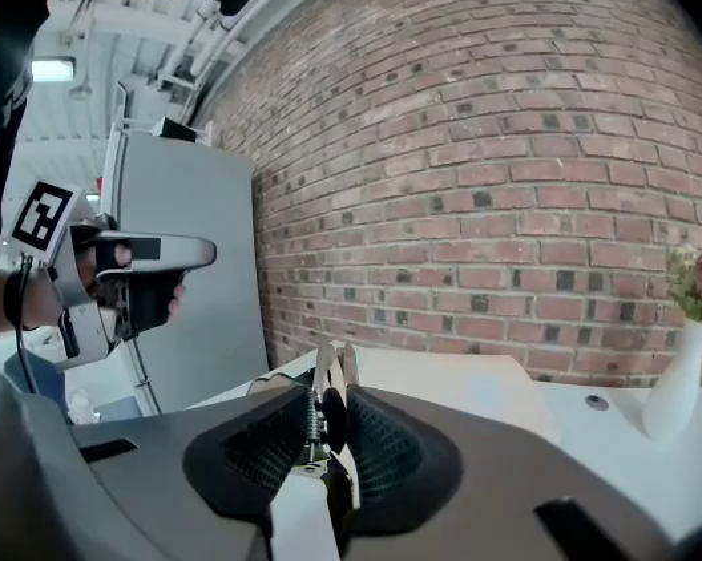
* **pliers position in the image:** (331, 374)
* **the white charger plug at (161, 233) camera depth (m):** Not visible
* **viewer distance to the spot at pixel (434, 313) (m):** 0.514
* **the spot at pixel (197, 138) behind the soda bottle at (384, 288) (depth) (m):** Not found
